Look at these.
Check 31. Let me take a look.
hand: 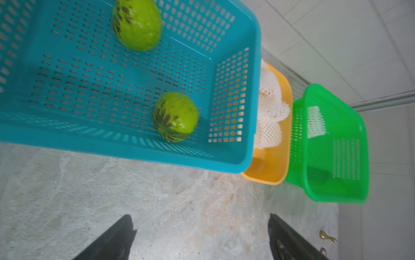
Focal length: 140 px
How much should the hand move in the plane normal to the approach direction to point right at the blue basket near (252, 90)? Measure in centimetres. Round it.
Right by 8 cm; up by 4 cm.
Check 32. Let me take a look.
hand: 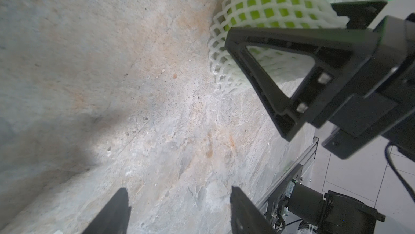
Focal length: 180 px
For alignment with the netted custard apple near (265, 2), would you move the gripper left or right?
Right.
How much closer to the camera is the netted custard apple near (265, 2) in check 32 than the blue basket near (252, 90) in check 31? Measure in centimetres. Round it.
10 cm.
